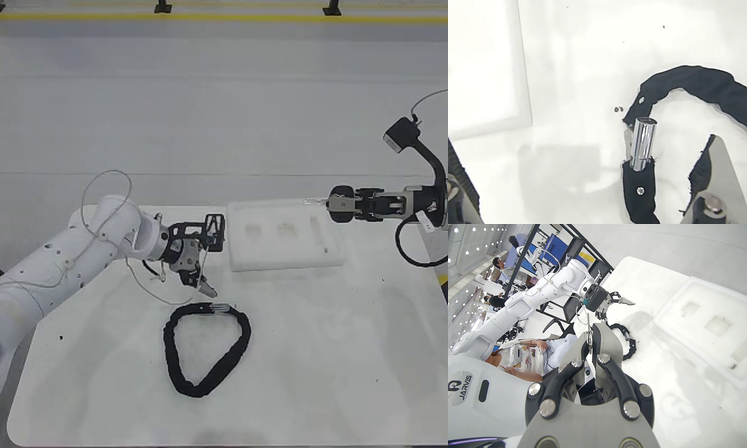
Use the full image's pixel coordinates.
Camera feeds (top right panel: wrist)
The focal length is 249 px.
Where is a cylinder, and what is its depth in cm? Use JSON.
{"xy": [643, 144], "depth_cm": 21.7}
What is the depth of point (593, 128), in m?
0.26
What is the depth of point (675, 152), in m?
0.25
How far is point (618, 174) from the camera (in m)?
0.25
